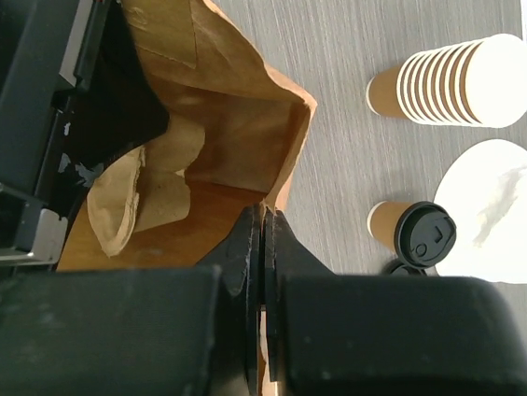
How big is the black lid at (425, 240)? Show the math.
Real size ~ 8.3 cm
Edge pixels: (425, 202), (425, 267)
Size in the image = 267 - 202 = 65 px
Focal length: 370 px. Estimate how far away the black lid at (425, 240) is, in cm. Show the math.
Distance from the camera = focal length * real size / size in the image = 370 * 8.3 / 65 = 47.2 cm
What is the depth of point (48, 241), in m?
0.08
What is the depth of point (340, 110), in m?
0.52
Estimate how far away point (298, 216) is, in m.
0.51
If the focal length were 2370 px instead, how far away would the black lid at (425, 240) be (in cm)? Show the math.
Distance from the camera = focal length * real size / size in the image = 2370 * 8.3 / 65 = 302.6 cm
